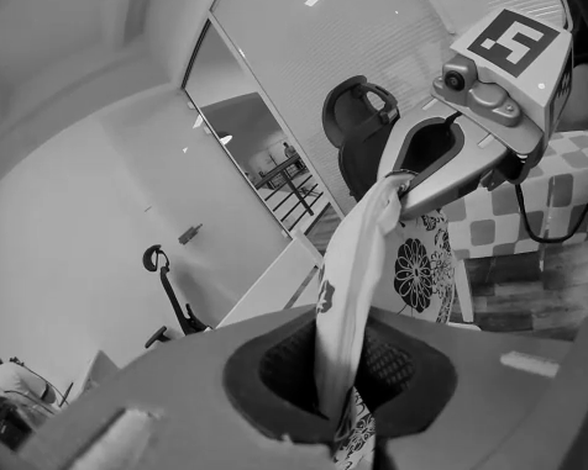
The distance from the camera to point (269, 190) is 2.90 meters.
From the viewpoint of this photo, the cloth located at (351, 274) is 0.08 meters away.
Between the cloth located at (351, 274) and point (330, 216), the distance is 2.71 meters.
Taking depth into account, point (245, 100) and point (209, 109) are 0.73 meters apart.
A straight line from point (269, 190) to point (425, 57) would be 2.61 meters long.
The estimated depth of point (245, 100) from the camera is 2.47 meters.
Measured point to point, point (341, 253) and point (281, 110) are 1.36 meters apart.
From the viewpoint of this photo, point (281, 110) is 1.13 meters away.
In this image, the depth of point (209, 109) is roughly 2.02 meters.
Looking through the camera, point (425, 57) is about 0.47 meters away.
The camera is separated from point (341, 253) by 0.09 meters.
